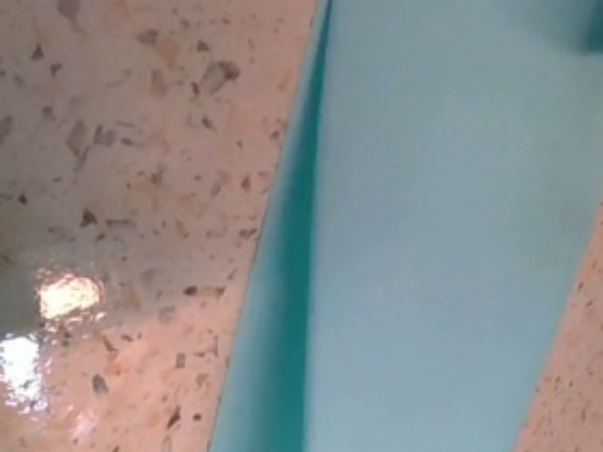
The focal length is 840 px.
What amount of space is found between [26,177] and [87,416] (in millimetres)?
34

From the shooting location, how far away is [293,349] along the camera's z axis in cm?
13.2

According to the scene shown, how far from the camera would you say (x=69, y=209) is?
9.6cm

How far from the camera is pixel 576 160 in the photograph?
17.7cm

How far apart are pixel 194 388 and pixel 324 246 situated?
1.16 inches

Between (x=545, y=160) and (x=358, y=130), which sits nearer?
(x=358, y=130)

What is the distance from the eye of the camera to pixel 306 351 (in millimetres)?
134

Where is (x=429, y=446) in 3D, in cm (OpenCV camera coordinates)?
(2.7, 4.6, 17.3)

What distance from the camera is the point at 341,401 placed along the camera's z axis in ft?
0.477

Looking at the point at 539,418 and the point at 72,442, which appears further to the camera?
the point at 539,418

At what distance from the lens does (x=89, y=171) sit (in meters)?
0.096

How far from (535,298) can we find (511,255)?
0.018 metres

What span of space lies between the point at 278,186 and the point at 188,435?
0.039 m

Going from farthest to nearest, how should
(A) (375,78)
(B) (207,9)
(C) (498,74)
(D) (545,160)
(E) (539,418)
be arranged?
(E) (539,418) > (D) (545,160) > (C) (498,74) > (A) (375,78) > (B) (207,9)

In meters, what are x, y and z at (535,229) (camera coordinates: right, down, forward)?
(0.047, 0.001, 0.174)

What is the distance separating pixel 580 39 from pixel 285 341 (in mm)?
83

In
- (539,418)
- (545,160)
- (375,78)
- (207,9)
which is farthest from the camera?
(539,418)

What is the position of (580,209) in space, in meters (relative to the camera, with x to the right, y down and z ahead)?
(0.060, -0.003, 0.186)

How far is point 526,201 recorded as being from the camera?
168 mm

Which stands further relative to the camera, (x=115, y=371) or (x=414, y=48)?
(x=414, y=48)

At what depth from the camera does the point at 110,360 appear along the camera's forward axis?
0.350 ft

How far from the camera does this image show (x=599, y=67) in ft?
0.565

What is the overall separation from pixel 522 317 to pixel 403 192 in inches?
2.32
